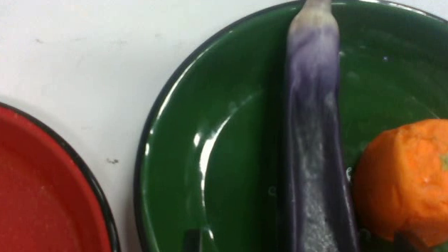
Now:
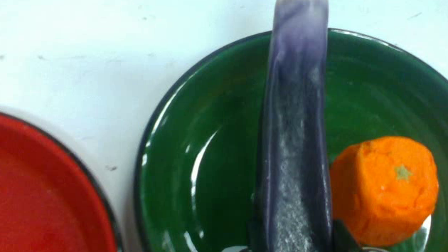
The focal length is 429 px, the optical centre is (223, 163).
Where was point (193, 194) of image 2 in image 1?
[202, 188]
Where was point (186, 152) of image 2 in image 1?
[195, 139]
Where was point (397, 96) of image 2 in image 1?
[438, 74]
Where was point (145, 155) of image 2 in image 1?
[148, 145]
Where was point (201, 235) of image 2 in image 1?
[211, 236]
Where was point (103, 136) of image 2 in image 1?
[103, 125]
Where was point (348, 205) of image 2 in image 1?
[383, 201]
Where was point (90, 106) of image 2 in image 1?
[89, 92]
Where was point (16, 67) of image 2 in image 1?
[10, 52]
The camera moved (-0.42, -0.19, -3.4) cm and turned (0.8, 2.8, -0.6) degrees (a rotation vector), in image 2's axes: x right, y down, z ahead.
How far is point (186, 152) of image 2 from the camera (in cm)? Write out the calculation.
Same point in image 1: (195, 139)
Lens distortion: small
Without the rotation = (195, 139) rotated by (-0.8, -2.8, 0.6) degrees = (174, 145)
Shift in x = 174 - 186 = -12 px
Pixels from centre = 174 - 223 = -49 px
Depth = (focal length × move right - pixels from centre × move ahead) / shift = (429 × (-0.42) - (-49) × (-3.4)) / (-12) = (-180.18 - 166.6) / (-12) = -346.78 / (-12) = 28.9 cm
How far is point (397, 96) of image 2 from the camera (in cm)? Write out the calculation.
Same point in image 1: (438, 74)
Lens distortion: small
Without the rotation = (438, 74) rotated by (-0.8, -2.8, 0.6) degrees = (413, 84)
Shift in x = 413 - 397 = 16 px
Pixels from centre = 413 - 223 = 190 px
Depth = (focal length × move right - pixels from centre × move ahead) / shift = (429 × (-0.42) - 190 × (-3.4)) / 16 = (-180.18 - (-646)) / 16 = 465.82 / 16 = 29.1 cm
